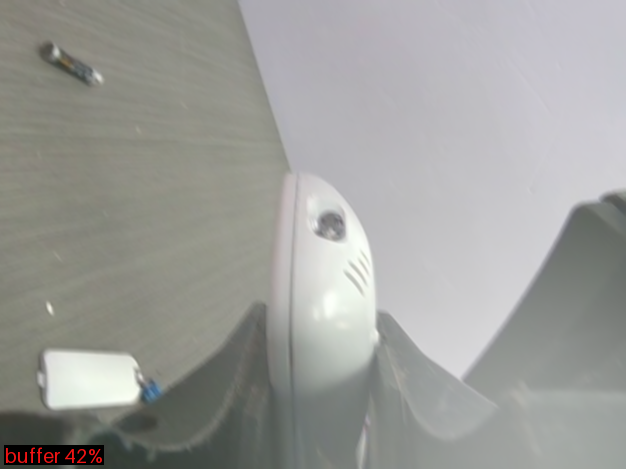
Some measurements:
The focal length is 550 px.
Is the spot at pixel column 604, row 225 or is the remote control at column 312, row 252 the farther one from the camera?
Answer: spot at pixel column 604, row 225
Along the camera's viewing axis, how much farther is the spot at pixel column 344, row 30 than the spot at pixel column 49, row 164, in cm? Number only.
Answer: 44.9
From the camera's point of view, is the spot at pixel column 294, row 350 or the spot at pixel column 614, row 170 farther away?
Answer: spot at pixel column 614, row 170
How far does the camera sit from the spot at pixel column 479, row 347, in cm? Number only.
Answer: 76.8
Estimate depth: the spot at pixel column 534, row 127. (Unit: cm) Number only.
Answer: 72.0
